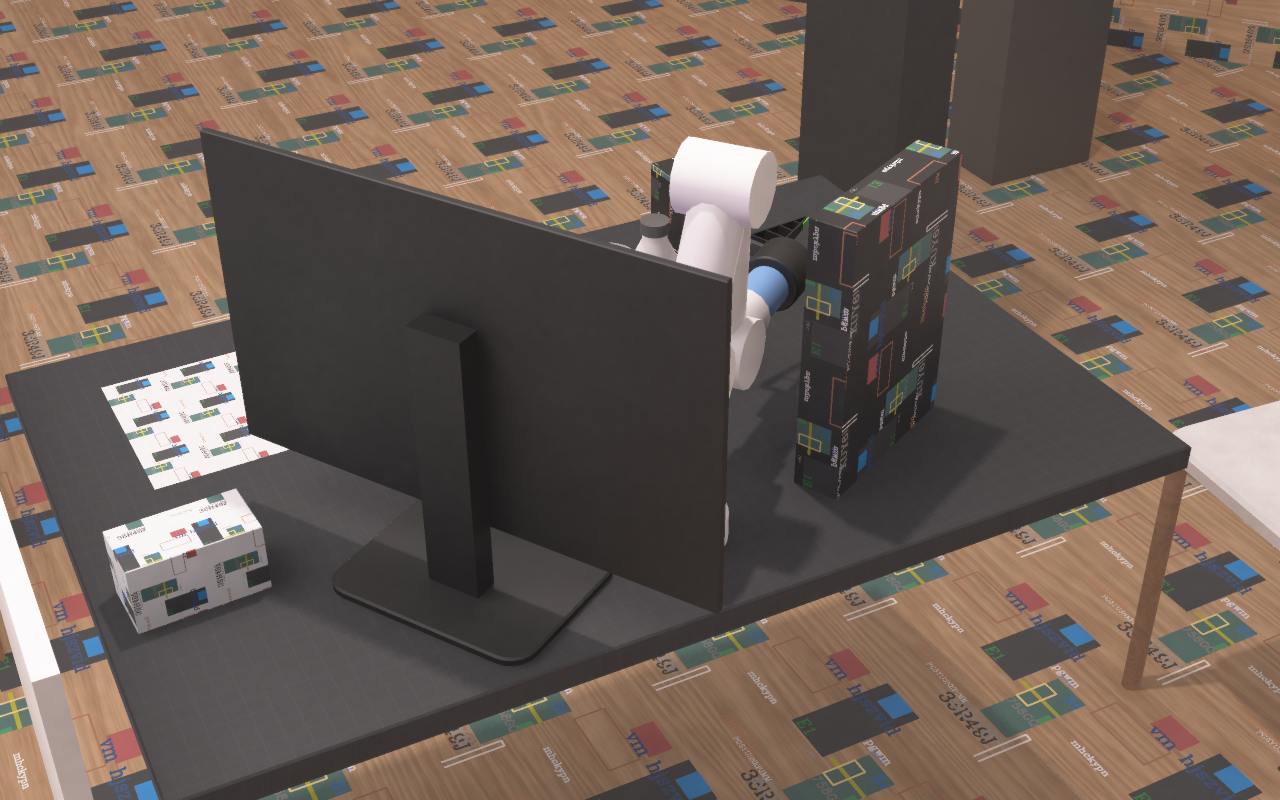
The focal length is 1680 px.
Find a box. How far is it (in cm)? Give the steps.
Pixel: (187, 560)
Edges: (115, 584), (263, 536)
Size in pixels = sqrt((263 - 115)^2 + (584 - 536)^2) = 156 px
True size: about 13.4 cm
Distance from the camera = focal length * true size / size in pixels = 1680 * 13.4 / 156 = 144.3 cm
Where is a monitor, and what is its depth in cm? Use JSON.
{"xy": [480, 393], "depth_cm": 141.3}
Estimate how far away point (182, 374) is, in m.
1.84
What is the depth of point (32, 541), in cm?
287.5
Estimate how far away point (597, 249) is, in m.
1.27
